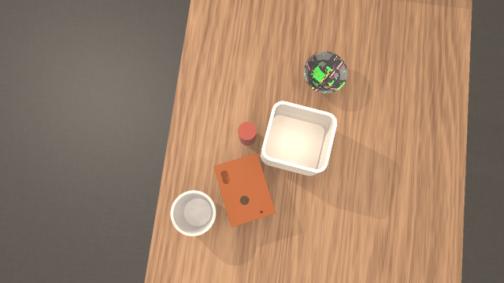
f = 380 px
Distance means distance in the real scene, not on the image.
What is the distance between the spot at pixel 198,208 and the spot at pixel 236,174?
10.4 centimeters

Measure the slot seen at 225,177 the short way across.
1.3 centimeters

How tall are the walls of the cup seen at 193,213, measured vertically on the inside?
5.5 centimeters

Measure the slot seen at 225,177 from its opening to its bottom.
0.8 centimeters

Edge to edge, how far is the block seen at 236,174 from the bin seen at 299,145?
0.6 centimeters

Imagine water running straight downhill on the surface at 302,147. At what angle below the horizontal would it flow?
0 degrees

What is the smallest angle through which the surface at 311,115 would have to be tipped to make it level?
89 degrees

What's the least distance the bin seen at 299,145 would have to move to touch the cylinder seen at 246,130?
1.7 centimeters

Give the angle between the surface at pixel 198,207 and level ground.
0 degrees

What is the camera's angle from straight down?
9 degrees

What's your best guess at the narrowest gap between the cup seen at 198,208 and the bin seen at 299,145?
11.9 centimeters

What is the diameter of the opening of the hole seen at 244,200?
1.7 centimeters

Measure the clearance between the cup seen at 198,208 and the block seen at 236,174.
1.7 centimeters

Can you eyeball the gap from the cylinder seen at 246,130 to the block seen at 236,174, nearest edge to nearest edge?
2.3 centimeters

